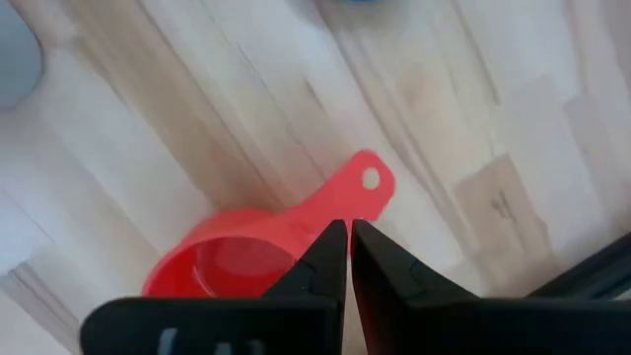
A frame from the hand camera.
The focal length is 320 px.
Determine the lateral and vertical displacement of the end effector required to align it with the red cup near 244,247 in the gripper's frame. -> 5.7 centimeters left, 5.2 centimeters down
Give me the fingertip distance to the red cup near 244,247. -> 10.7 centimeters
